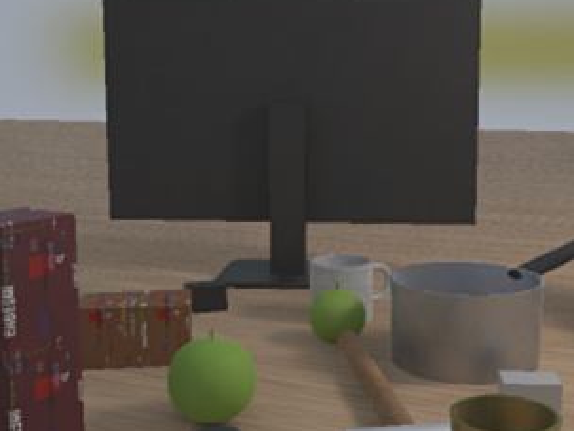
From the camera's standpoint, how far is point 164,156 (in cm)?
137.7

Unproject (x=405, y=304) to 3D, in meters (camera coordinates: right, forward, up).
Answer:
(0.127, 0.917, -0.095)

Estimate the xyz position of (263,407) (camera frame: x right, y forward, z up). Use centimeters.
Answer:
(-2.3, 84.0, -18.6)

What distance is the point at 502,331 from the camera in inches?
34.67

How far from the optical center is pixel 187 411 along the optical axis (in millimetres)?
782

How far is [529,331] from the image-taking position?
2.951 ft

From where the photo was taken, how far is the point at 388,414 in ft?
2.492

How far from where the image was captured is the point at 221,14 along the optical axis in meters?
1.329

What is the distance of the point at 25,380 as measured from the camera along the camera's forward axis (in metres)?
0.700

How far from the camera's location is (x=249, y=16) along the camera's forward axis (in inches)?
52.10

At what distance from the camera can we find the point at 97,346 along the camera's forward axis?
3.118 ft
